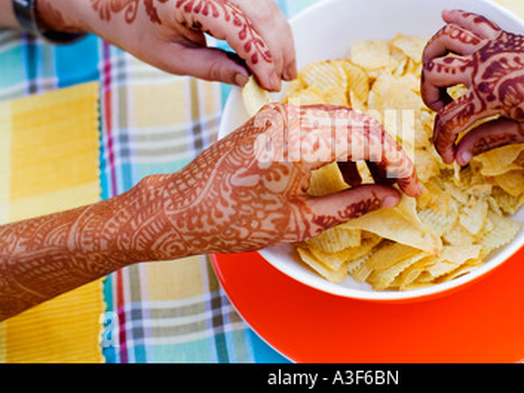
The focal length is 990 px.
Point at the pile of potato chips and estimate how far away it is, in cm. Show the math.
Position in the image: (446, 195)
Opposite edges: (339, 61), (463, 272)
Apparent span = sqrt((463 - 339)**2 + (272 - 61)**2) = 245 px
Actual span ~ 15.9 cm
Depth = focal length * actual span / apparent span = 990 * 15.9 / 245 = 64.2 cm
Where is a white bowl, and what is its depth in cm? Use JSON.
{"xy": [386, 22], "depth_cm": 70.5}
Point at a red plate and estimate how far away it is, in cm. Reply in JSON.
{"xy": [471, 309], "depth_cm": 65.2}
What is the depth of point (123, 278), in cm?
73.4
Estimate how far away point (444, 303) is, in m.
0.66
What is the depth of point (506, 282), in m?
0.66
